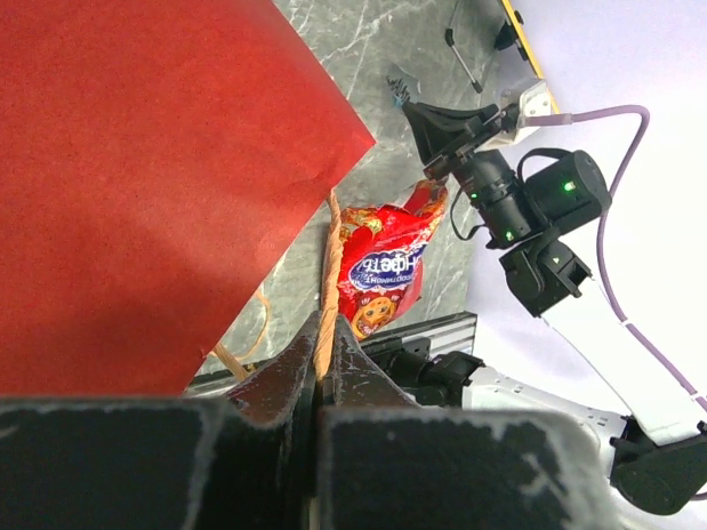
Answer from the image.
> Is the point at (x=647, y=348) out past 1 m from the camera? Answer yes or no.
No.
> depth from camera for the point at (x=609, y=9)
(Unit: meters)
It's about 0.765 m away.
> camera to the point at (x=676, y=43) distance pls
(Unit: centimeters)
It's roughly 70.6 cm from the lens.
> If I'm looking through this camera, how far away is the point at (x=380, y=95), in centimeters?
61.2 cm from the camera.
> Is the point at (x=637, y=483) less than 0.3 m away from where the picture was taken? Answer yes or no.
No.
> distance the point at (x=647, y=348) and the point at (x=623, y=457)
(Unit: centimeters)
roughly 12.5 cm
